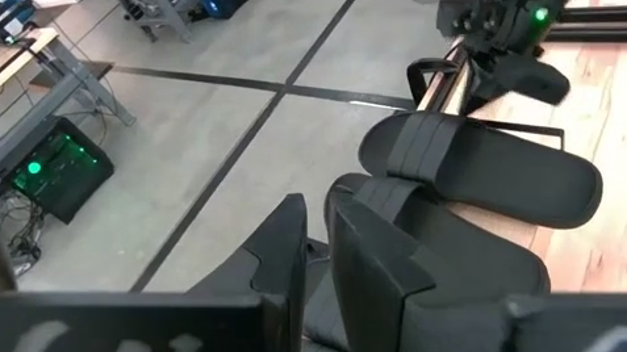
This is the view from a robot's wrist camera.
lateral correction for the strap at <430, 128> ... right
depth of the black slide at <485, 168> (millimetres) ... 478
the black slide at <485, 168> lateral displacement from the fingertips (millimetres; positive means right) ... 220
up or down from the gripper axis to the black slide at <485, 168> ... down
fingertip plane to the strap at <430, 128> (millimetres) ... 382
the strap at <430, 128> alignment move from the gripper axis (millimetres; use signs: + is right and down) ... 166, 106
